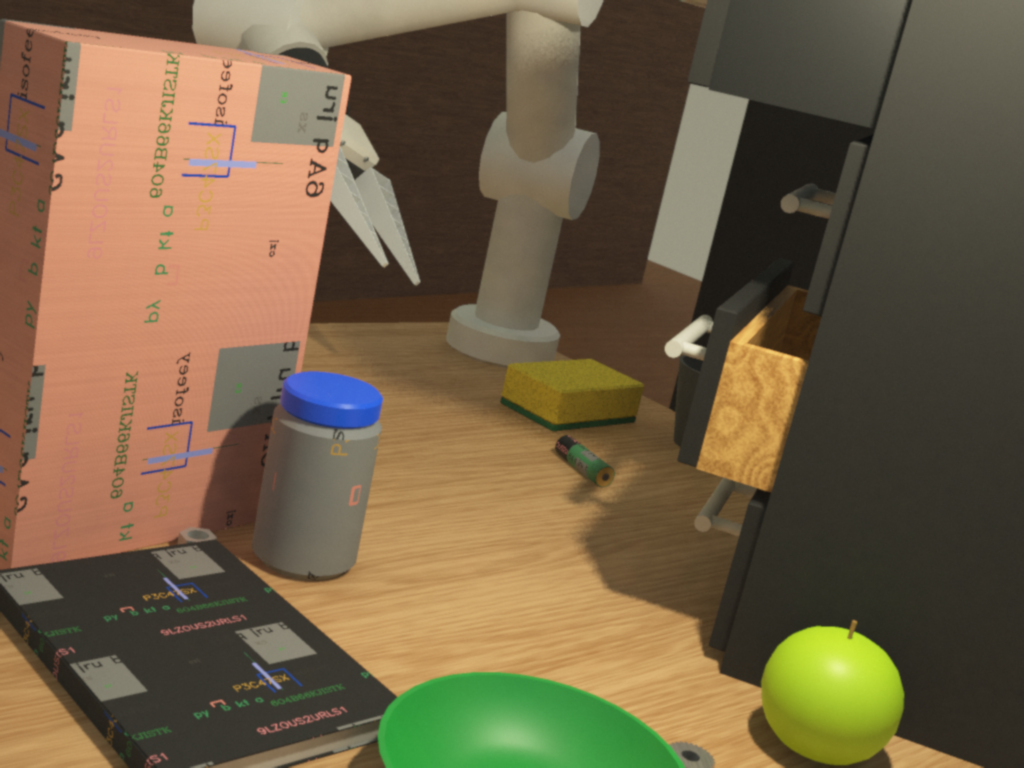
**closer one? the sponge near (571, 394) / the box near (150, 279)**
the box

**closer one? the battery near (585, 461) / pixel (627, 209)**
the battery near (585, 461)

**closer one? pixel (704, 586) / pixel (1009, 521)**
pixel (1009, 521)

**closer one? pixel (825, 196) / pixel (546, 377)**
pixel (825, 196)

